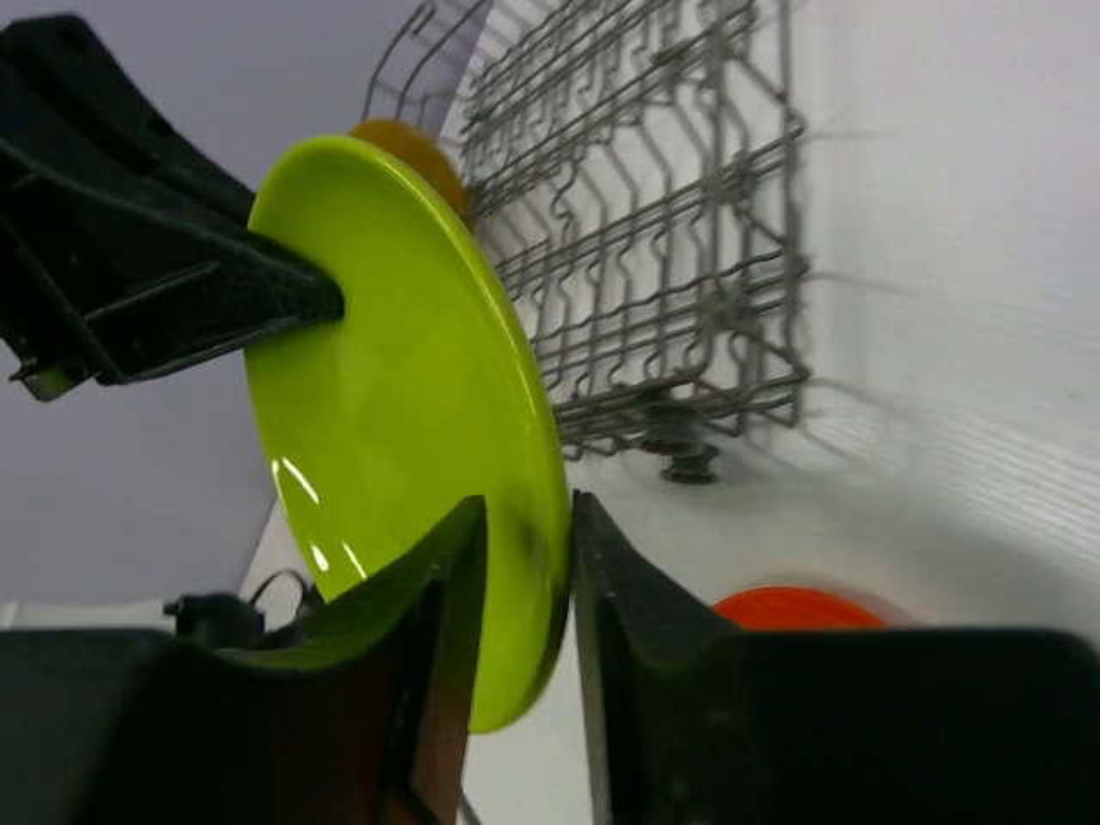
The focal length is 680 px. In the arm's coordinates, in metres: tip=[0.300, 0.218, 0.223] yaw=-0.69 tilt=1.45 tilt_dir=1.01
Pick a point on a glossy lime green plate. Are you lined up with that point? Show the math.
Glossy lime green plate: at (403, 408)
Where the gripper would land, going straight down: (529, 505)
Gap right in the picture ≈ -0.046 m
Gap up in the picture ≈ 0.042 m
Picture right, in the arm's axes = (cos(yaw), sin(yaw)) = (cos(-0.69), sin(-0.69)) = (0.771, -0.637)
Picture up, in the arm's axes = (-sin(yaw), cos(yaw)) = (0.637, 0.771)
Move = gap right × picture right + gap up × picture up = -0.046 × (0.771, -0.637) + 0.042 × (0.637, 0.771) = (-0.009, 0.062) m
New position = tip + move = (0.300, 0.218) + (-0.009, 0.062) = (0.291, 0.280) m
Distance to move = √((-0.009)² + 0.062²) = 0.063 m
Lined up (within 0.02 m)? 0.063 ≥ 0.02, so no
